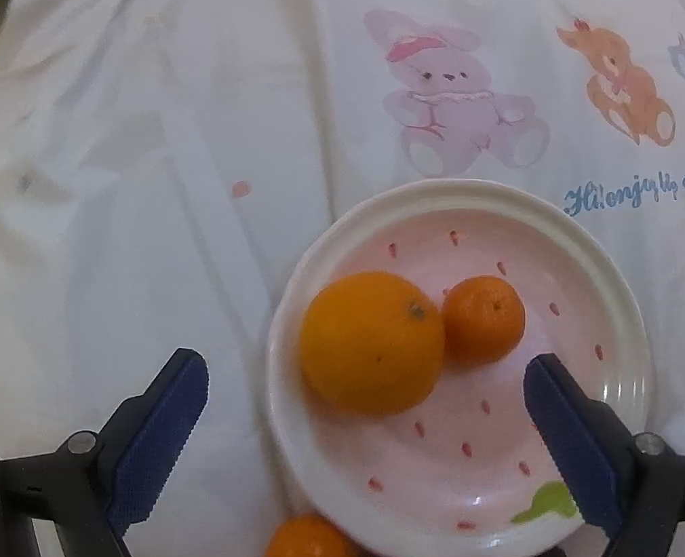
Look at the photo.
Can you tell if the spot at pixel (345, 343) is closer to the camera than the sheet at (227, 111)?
yes
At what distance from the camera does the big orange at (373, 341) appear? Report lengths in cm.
About 16 cm from the camera.
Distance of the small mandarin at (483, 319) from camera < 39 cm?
yes
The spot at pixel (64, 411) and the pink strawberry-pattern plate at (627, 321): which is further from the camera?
The more distant is the pink strawberry-pattern plate at (627, 321).
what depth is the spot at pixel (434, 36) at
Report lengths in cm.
Looks like 28 cm.
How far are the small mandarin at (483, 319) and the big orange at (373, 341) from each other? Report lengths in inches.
2 in or so.
